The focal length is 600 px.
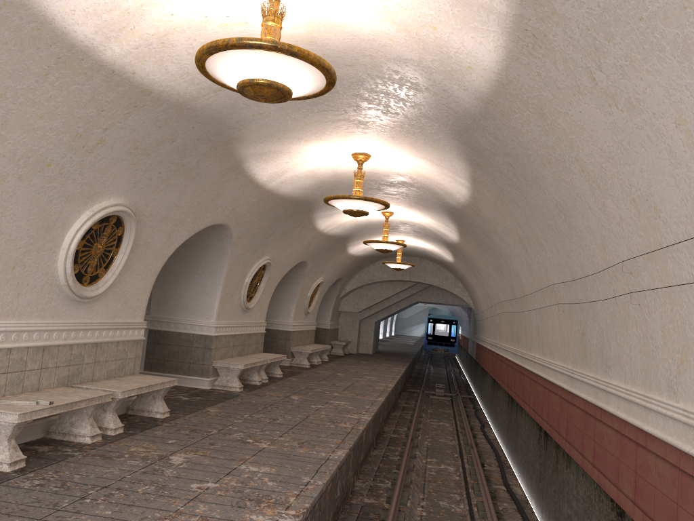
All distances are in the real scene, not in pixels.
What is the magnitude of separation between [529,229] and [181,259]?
6.47m

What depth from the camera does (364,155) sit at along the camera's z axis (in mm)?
9008

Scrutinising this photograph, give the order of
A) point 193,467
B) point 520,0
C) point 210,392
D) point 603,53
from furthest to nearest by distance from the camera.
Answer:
point 210,392, point 193,467, point 520,0, point 603,53

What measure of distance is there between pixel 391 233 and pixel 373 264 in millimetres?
6259

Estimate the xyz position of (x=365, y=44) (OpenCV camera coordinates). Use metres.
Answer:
(0.16, -1.91, 5.31)

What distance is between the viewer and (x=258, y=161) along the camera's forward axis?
852cm

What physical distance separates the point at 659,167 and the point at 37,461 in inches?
219

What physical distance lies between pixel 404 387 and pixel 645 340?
61.7 feet

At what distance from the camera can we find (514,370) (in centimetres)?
1168

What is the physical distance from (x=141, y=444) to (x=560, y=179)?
16.5ft

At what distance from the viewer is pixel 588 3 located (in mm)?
3023

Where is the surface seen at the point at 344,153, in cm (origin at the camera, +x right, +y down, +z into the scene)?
(-4, -161, 908)

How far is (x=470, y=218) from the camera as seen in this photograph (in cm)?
1046

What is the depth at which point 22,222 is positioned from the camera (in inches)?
221

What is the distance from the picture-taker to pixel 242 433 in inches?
294

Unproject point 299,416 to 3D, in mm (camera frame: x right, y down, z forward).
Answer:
(-712, 2350, 9080)

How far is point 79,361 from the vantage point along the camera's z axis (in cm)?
697

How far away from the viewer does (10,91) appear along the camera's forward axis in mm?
4625

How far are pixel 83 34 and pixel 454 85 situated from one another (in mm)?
3088

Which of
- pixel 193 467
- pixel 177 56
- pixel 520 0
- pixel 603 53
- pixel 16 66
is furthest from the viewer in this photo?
pixel 193 467

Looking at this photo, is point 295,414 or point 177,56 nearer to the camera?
point 177,56

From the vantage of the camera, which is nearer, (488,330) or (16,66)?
(16,66)
